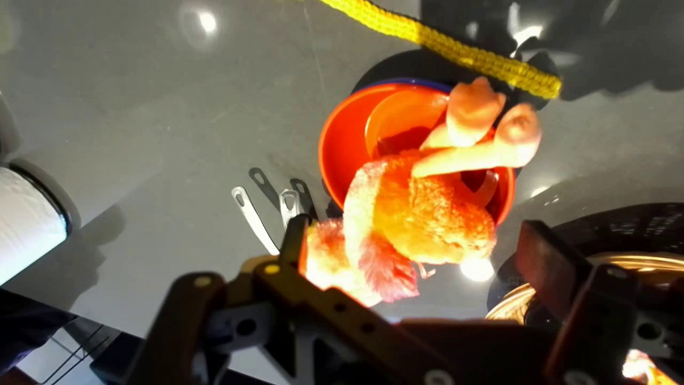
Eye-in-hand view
Q: depth from camera for the pink-orange flamingo at 438,214
A: The pink-orange flamingo at 438,214 sits about 9.5 inches away.
Q: Is the small orange bowl at 342,139 more distant from the camera than 30 inches?
A: no
Q: The small orange bowl at 342,139 to the pink-orange flamingo at 438,214, how far?
A: It's about 4.0 inches.
Q: what is distance of pixel 601,141 to the camera
A: Estimated at 10.5 inches.
